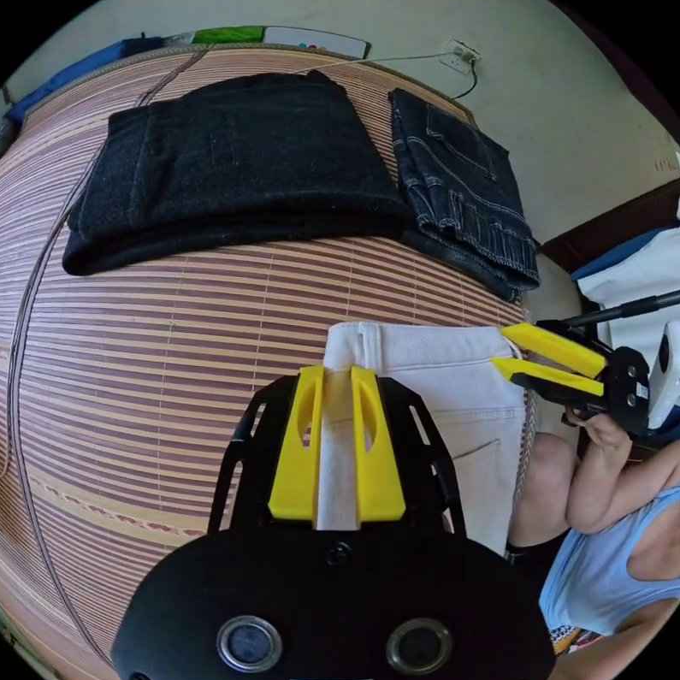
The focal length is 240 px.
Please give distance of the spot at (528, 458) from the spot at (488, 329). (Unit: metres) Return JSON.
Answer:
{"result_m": 0.252}
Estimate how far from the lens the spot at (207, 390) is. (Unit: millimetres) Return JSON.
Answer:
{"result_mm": 184}
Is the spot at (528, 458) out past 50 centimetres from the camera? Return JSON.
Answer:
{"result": false}
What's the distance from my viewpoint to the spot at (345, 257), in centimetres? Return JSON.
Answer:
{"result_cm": 24.3}
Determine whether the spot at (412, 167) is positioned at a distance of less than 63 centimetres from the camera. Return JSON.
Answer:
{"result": true}
